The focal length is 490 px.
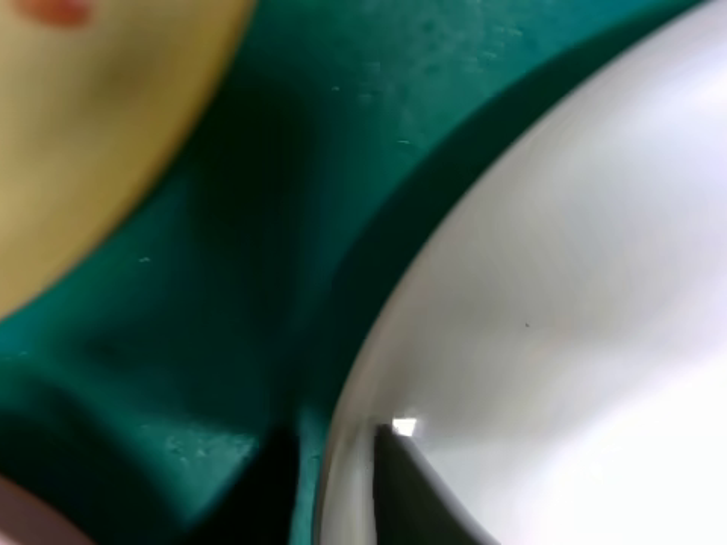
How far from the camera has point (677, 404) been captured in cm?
10.8

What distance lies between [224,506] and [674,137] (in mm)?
95

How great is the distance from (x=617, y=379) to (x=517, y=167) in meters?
0.05

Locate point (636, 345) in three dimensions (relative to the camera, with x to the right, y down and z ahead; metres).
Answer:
(0.055, 0.015, 0.102)

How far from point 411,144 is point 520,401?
5.7cm

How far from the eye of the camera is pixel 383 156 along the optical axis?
0.08 metres

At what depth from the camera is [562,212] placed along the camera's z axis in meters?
0.09

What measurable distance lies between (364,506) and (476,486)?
0.080 feet

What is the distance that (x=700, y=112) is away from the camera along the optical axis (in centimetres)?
8.9

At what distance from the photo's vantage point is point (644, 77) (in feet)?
0.28

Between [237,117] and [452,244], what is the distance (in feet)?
0.14

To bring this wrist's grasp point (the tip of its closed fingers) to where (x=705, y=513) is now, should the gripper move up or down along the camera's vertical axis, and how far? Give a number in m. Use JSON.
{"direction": "down", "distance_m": 0.022}

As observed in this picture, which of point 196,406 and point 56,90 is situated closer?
point 56,90

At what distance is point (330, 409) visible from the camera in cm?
9.8

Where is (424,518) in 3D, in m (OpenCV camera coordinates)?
(0.007, 0.030, 0.060)

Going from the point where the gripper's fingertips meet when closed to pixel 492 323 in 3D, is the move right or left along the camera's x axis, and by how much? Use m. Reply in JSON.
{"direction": "right", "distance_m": 0.031}

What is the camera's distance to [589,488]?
0.11 m

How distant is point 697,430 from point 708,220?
0.05 m

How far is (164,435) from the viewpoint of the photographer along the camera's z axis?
98 mm

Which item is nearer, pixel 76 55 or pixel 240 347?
pixel 76 55

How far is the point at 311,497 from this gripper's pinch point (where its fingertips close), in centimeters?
1.7

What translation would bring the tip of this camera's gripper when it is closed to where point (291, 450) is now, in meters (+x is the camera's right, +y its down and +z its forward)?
(-0.008, 0.002, 0.003)

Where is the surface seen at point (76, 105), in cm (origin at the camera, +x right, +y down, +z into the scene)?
(-4.4, -2.6, 7.3)

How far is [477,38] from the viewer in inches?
3.14
